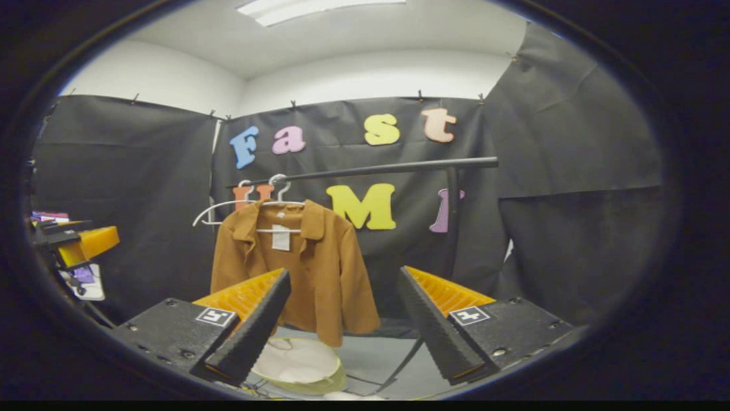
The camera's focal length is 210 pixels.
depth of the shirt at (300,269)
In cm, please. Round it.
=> about 62 centimetres
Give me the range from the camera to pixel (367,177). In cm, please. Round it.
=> about 112 centimetres
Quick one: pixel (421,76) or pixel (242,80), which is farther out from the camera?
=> pixel (242,80)
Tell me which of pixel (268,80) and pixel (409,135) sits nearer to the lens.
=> pixel (409,135)
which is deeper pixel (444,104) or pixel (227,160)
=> pixel (227,160)
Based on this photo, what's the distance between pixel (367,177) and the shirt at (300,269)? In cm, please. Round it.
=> about 69 centimetres
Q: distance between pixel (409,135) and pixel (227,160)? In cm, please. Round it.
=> about 129 centimetres
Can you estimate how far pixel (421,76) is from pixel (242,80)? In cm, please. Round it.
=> about 171 centimetres
